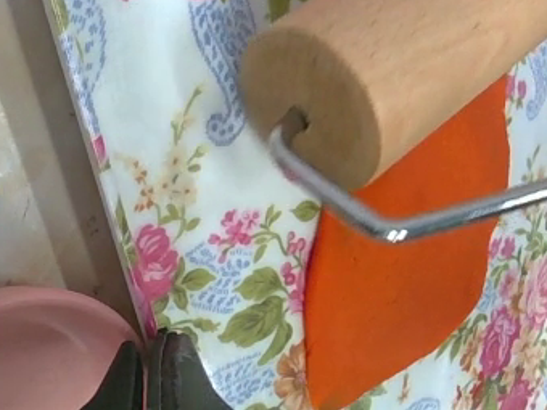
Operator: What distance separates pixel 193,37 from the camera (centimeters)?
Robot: It's roughly 15.4 cm from the lens.
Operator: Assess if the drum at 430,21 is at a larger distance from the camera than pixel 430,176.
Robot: No
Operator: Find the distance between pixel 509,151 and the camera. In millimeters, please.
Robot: It's roughly 256 mm from the lens.
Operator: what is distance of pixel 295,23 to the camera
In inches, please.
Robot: I'd say 5.6 in.
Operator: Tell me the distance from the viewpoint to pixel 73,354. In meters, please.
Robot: It's about 0.145 m away.
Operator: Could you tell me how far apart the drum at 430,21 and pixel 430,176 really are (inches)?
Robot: Around 3.2 in, point to point.
